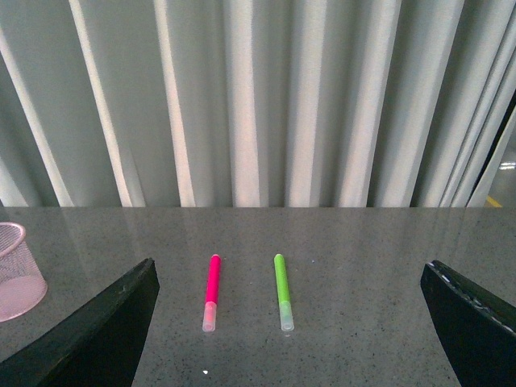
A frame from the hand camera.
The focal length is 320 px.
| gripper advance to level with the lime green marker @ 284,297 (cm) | 23.3 |
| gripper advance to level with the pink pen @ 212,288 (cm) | 24.9 |
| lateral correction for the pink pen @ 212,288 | left |
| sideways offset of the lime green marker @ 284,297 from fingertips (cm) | right 2.6 |
